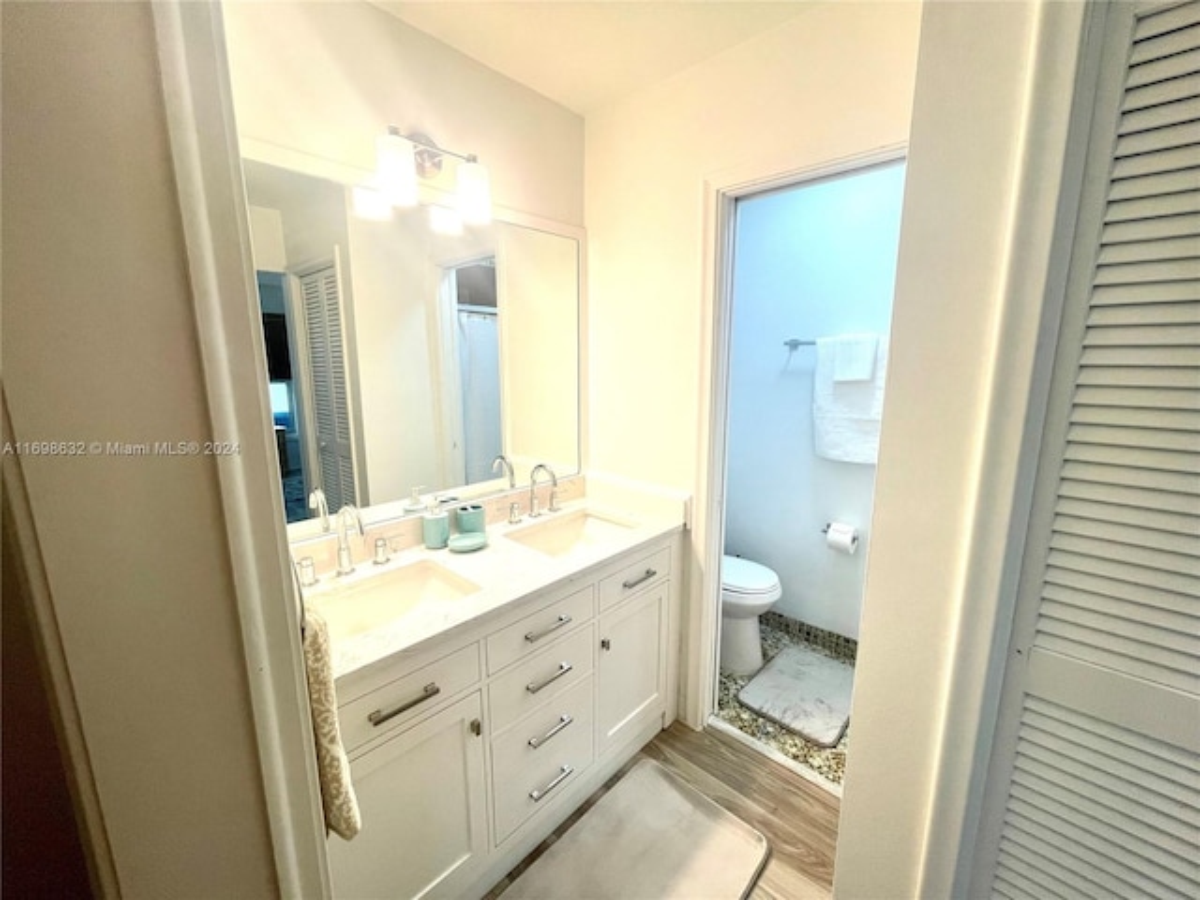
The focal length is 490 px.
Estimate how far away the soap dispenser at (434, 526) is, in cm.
162.6
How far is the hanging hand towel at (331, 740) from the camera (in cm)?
66.3
